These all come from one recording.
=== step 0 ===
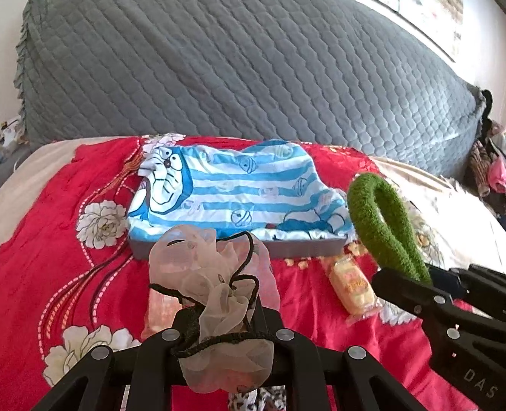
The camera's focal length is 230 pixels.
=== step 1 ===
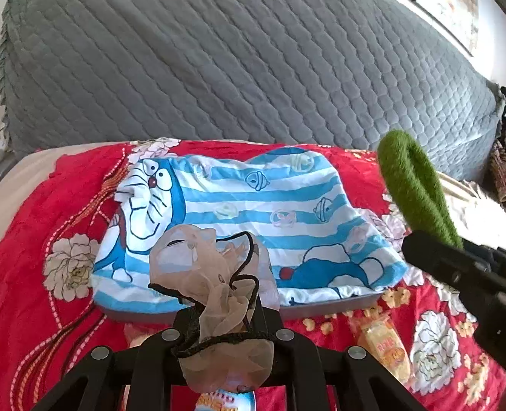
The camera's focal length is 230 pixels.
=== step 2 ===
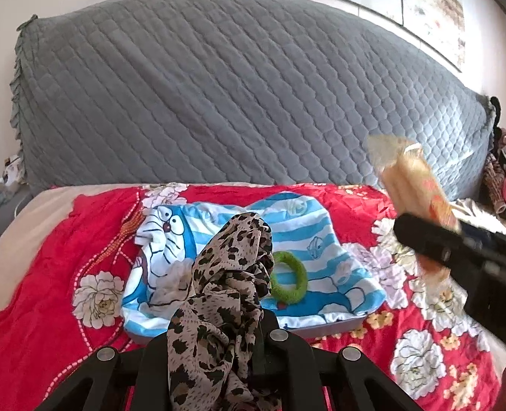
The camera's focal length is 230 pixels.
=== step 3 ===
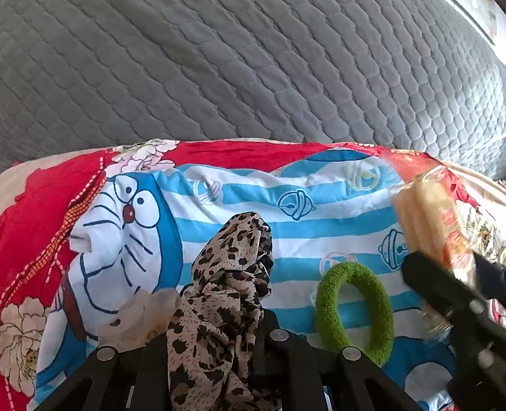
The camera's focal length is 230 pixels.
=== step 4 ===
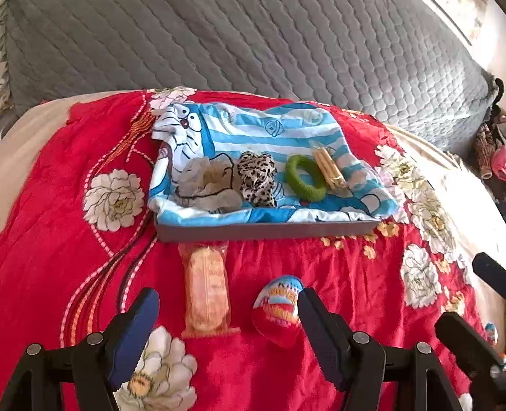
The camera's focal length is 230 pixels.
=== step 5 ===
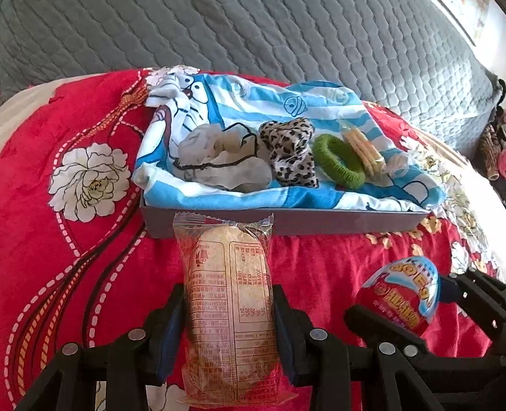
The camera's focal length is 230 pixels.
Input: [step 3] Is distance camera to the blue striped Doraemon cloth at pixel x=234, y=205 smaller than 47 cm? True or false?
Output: True.
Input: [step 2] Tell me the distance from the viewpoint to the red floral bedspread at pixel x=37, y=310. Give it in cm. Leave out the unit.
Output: 19.8
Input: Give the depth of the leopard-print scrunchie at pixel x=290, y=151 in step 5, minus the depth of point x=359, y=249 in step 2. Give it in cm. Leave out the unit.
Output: -23.9
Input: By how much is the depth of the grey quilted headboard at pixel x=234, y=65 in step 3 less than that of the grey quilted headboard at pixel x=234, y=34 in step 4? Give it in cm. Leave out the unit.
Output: 10.6
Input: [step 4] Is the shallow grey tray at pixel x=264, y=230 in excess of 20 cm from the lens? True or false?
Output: True.
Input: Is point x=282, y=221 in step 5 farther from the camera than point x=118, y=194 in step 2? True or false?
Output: False.
